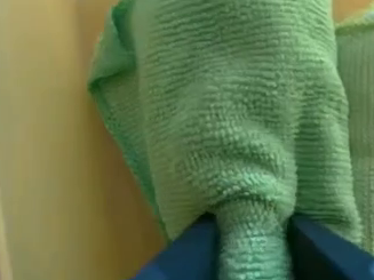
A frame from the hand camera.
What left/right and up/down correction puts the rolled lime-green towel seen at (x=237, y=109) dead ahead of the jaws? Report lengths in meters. left 0.01, then up 0.04
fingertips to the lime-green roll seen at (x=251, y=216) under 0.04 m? yes
